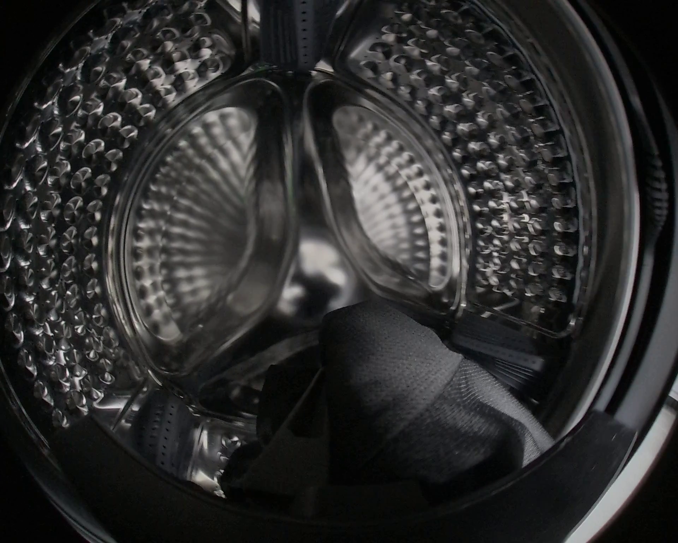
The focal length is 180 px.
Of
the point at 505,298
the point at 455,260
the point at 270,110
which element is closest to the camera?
the point at 270,110

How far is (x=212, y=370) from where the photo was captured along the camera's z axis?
0.598ft

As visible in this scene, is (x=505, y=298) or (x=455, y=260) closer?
(x=505, y=298)

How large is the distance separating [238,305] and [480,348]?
292mm

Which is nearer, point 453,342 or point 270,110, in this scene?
point 270,110

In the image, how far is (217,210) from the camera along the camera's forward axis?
157 mm

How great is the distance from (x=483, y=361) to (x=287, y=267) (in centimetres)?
26.8

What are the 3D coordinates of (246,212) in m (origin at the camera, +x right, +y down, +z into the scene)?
(-0.090, -0.057, 0.162)

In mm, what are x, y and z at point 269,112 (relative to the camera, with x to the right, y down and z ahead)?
(-75, -170, 152)

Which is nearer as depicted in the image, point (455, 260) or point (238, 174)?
point (238, 174)

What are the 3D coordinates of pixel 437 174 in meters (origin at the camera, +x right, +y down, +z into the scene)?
(0.145, -0.142, 0.232)

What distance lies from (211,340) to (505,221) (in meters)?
0.380

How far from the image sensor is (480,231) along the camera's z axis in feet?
0.720

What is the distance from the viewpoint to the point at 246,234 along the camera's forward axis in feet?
0.535

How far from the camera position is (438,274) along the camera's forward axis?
0.897ft

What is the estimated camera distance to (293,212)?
16.3cm

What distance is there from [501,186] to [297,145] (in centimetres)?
24.1

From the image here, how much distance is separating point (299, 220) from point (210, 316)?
0.139m

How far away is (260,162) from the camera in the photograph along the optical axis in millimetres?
159

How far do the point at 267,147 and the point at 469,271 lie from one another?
0.322m

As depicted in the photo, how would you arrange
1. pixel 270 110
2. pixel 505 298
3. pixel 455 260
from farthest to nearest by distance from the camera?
1. pixel 455 260
2. pixel 505 298
3. pixel 270 110

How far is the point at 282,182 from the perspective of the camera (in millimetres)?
160

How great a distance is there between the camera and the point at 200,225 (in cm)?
15.5
